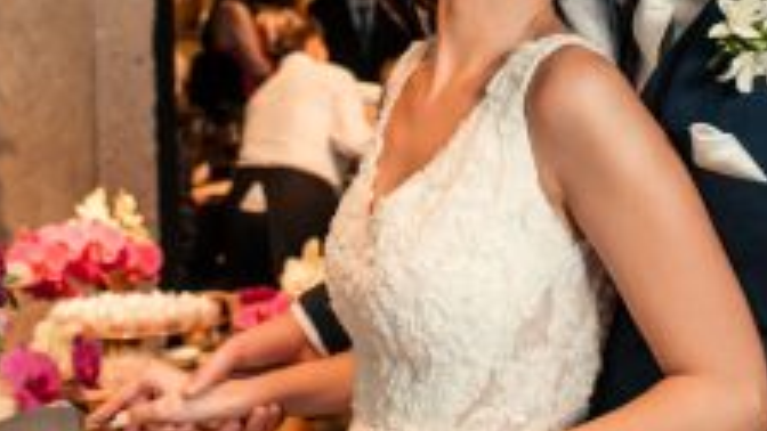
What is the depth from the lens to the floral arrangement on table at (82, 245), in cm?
346.9
